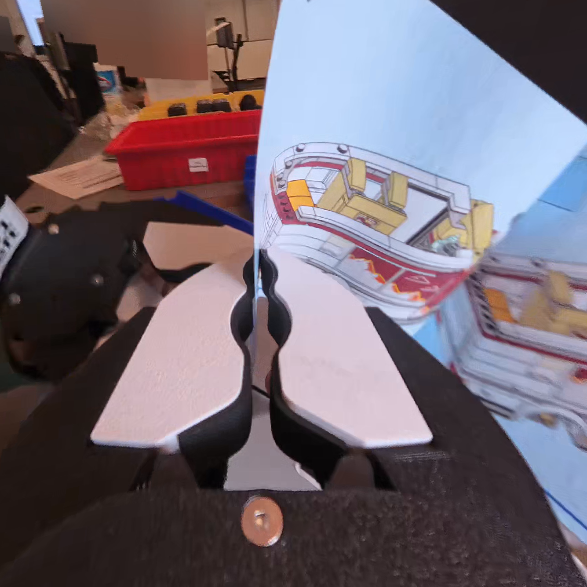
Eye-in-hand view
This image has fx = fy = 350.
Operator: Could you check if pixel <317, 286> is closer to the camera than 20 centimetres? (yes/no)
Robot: yes
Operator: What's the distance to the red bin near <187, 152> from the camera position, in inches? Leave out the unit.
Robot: 29.3
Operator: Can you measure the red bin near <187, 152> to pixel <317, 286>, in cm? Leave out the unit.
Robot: 75.1
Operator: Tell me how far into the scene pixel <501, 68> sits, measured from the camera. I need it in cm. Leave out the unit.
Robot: 11.0
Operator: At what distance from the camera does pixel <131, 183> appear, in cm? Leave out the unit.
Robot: 77.3
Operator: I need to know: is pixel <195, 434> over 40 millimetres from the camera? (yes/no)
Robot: yes
